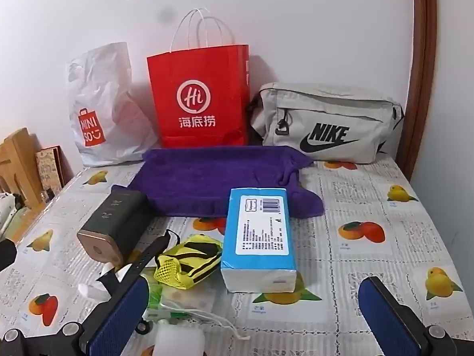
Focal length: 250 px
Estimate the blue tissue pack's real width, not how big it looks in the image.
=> 8.6 cm.
